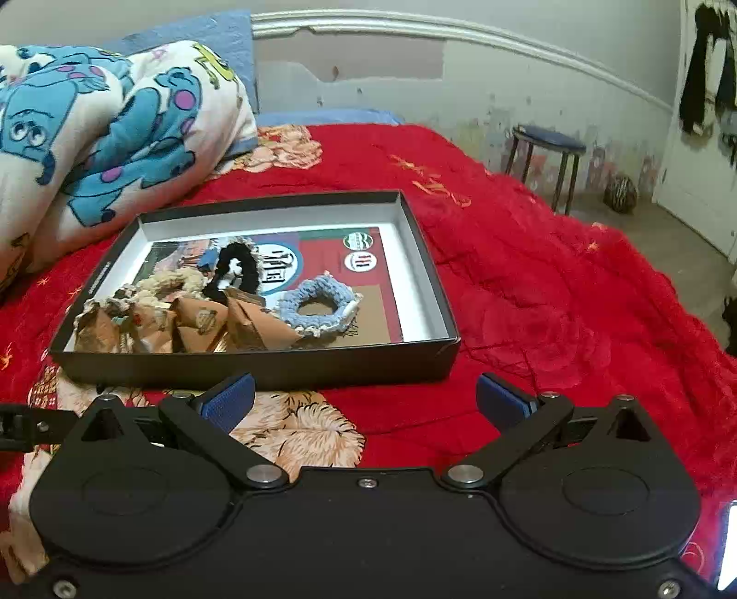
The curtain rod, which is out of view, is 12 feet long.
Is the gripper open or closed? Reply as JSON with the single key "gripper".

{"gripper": "open"}

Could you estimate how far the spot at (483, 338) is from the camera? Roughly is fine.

Approx. 10 inches.

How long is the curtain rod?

The curtain rod is 12 feet long.

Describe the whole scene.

A gripper is held over a bed with a red patterned cover, where a shallow tray holds scrunchies and some brown, crumpled-looking items. A white blanket with blue cartoon characters is bunched up on the left. Behind the bed are a worn wall, a stool and a door with dark clothing hanging on it.

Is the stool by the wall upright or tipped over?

The stool is upright.

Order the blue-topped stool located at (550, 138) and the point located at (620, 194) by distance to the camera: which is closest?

The blue-topped stool.

